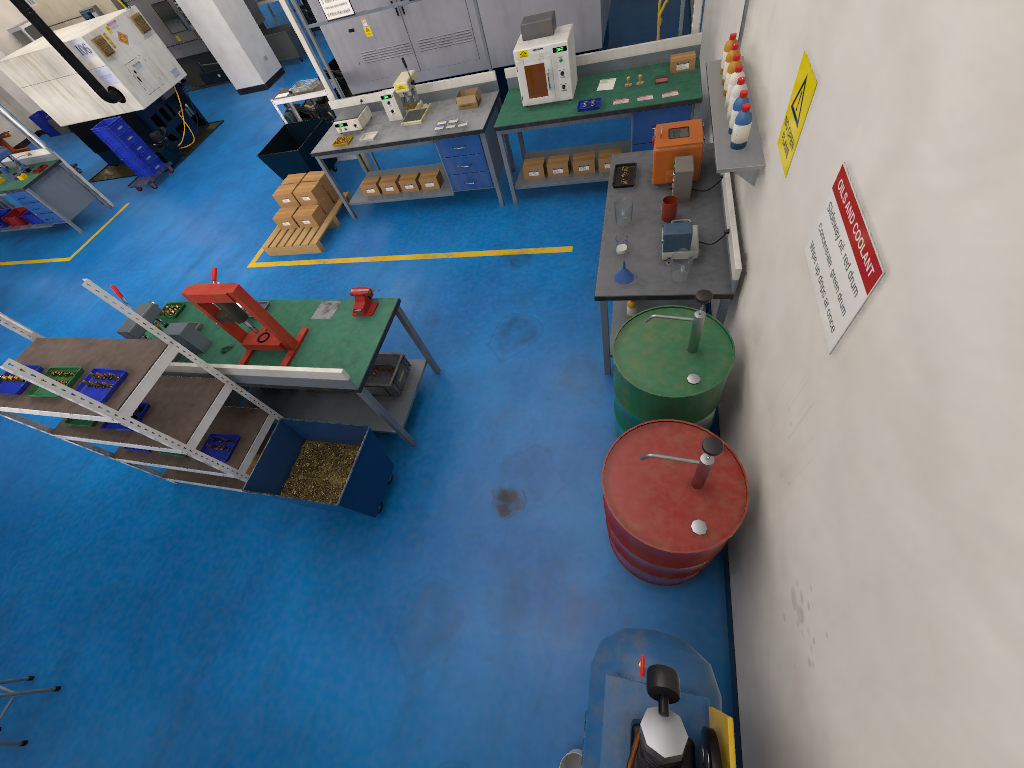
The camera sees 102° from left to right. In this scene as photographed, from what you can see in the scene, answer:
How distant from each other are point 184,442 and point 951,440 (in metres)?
3.168

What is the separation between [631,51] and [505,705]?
5.108 meters

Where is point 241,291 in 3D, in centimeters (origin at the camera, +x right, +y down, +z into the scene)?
(-155.0, -53.0, 238.3)

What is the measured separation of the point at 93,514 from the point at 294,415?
6.545ft

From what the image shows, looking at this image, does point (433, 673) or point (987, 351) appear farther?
point (433, 673)

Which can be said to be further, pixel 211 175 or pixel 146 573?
pixel 211 175

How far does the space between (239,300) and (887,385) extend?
2835 millimetres

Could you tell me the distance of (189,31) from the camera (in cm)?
896.2

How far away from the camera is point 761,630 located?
1630mm

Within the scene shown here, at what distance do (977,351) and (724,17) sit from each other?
3.770 metres

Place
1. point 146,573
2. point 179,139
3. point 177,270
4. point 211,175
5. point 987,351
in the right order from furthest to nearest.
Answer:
point 179,139 → point 211,175 → point 177,270 → point 146,573 → point 987,351

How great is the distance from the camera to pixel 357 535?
113.92 inches

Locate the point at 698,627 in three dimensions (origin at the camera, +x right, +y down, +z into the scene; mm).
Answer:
(980, 1280, 2186)

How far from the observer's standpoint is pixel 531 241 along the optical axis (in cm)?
419.6

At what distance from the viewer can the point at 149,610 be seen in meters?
2.936

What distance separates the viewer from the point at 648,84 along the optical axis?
144.75 inches

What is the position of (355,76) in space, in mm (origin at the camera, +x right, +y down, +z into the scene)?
(-2243, -4407, 5961)

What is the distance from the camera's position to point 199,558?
307.3 cm

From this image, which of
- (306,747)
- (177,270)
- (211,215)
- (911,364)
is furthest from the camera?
(211,215)

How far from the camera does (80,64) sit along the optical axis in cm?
639.7

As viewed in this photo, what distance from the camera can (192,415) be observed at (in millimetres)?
2533

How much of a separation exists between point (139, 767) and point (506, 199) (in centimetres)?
530.6

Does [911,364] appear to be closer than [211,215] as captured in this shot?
Yes
